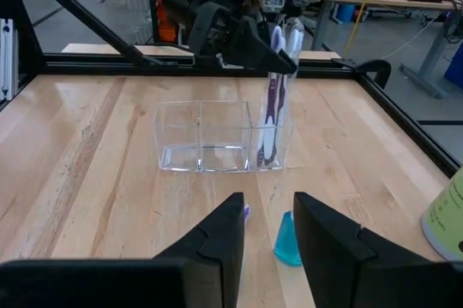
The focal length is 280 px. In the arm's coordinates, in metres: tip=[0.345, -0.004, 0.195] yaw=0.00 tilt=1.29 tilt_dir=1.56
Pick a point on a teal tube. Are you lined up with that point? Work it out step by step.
Teal tube: pixel (287, 239)
Where the gripper would land if it went straight down: below the image
Error right in the image ≈ 0.045 m
Error up in the image ≈ 0.103 m
Image right, in the arm's axes = (cos(yaw), sin(yaw)) = (cos(0.00), sin(0.00)) = (1.000, 0.000)
Image up, in the arm's axes = (-sin(yaw), cos(yaw)) = (0.000, 1.000)
Move = error right × image right + error up × image up = 0.045 × (1.000, 0.000) + 0.103 × (0.000, 1.000) = (0.045, 0.103) m
New position = tip + move = (0.345, -0.004) + (0.045, 0.103) = (0.390, 0.099) m
Length of the move = √(0.045² + 0.103²) = 0.112 m
Lined up (within 0.02 m)? 0.112 ≥ 0.02, so no
